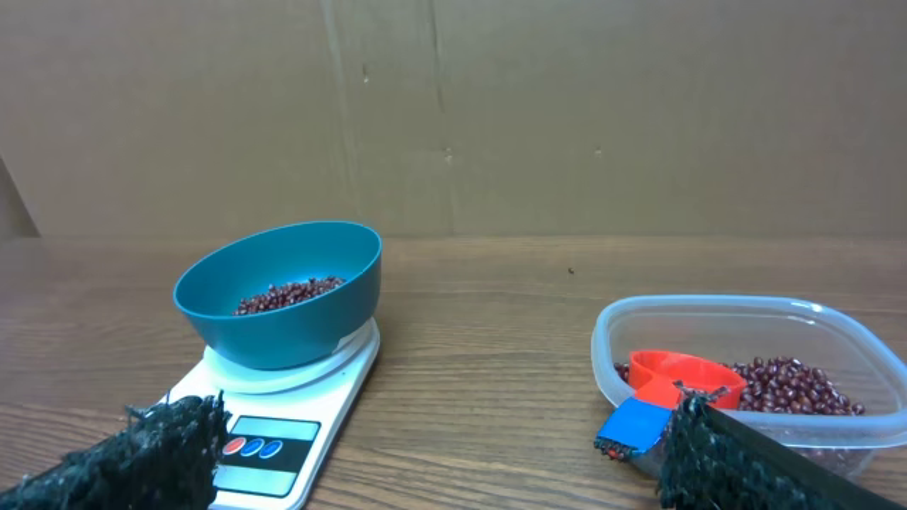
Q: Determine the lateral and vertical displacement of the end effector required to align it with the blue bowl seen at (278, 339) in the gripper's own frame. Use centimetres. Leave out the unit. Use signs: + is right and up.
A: [-12.2, -11.9]
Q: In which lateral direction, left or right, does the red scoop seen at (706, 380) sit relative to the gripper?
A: right
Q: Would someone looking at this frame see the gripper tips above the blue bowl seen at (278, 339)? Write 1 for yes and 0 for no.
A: 0
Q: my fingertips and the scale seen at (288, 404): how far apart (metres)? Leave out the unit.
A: 0.284
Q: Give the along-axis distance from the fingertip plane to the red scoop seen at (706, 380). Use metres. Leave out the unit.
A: 0.153
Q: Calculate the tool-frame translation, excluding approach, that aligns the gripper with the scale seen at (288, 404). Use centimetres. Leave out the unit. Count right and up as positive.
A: [-12.1, -17.3]
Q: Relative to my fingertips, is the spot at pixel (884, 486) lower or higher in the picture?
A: lower
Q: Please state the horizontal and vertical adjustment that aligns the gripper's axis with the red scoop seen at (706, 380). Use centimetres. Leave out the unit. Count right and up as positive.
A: [15.7, -11.7]
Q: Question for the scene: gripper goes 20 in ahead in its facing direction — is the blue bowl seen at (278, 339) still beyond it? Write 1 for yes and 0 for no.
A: 0
